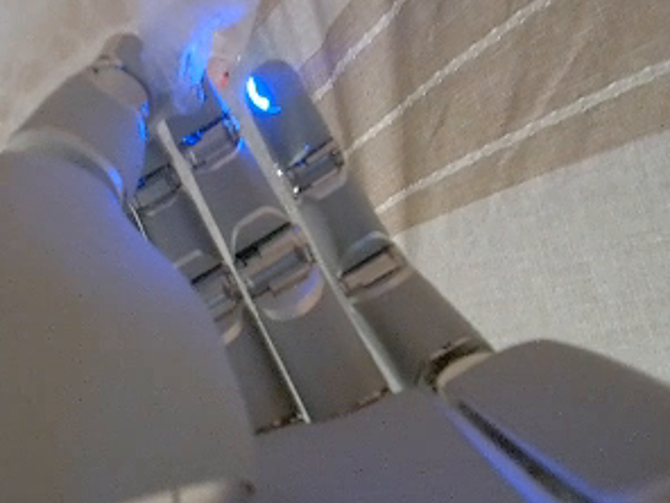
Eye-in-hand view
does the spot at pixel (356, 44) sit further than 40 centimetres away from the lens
yes
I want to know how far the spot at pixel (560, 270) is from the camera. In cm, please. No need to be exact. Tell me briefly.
Somewhere near 75 centimetres.
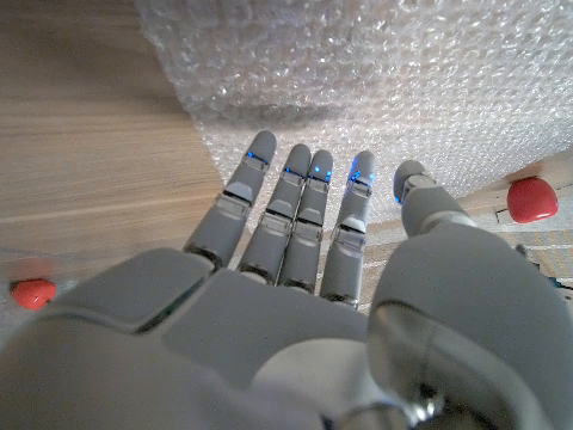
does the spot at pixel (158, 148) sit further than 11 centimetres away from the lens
yes
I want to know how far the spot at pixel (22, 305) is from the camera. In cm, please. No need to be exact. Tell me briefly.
Somewhere near 64 centimetres.
